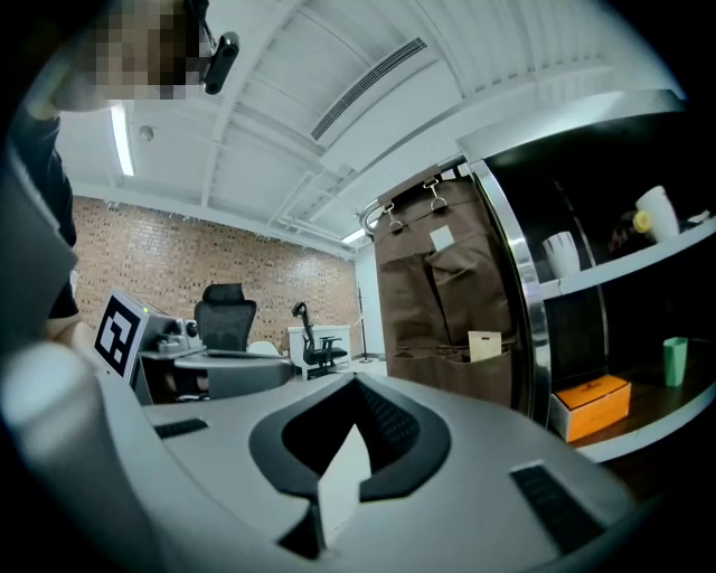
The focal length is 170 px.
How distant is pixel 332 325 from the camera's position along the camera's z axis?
10.843ft

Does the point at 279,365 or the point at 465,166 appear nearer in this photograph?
the point at 279,365

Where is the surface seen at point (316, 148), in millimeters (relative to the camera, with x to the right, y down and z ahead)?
(-534, -1756, 1774)

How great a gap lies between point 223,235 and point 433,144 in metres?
3.319

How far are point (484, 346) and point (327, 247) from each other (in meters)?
3.577

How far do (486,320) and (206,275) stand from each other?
9.469 feet

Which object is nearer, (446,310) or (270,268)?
(446,310)

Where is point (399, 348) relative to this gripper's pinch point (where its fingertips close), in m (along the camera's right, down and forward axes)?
(0.099, 0.084, 0.245)

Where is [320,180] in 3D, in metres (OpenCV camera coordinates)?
(-0.560, -1.574, 2.261)

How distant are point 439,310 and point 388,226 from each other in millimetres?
226

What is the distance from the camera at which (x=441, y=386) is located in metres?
0.273

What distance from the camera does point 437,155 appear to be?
6.251 feet

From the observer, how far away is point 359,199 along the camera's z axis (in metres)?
2.676

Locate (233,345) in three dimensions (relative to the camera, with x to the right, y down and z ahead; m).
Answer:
(-0.865, 0.412, 0.984)

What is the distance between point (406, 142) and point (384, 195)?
2055mm

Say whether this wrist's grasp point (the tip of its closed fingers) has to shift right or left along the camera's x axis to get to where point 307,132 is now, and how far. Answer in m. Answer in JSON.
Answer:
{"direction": "left", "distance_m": 0.592}

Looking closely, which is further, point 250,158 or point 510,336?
point 250,158

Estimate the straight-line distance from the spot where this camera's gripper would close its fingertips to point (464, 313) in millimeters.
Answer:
229

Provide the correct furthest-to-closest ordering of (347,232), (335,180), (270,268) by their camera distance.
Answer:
(347,232) > (270,268) > (335,180)

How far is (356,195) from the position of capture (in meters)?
2.561

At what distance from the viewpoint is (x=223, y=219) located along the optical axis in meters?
2.188

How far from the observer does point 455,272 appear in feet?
0.771

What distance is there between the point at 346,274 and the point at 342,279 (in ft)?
0.557

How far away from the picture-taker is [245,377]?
0.110 m

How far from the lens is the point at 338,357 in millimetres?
2191

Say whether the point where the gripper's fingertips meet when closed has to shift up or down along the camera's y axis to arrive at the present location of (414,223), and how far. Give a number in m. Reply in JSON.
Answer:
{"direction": "up", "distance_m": 0.188}

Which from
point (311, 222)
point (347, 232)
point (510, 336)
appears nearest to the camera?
point (510, 336)
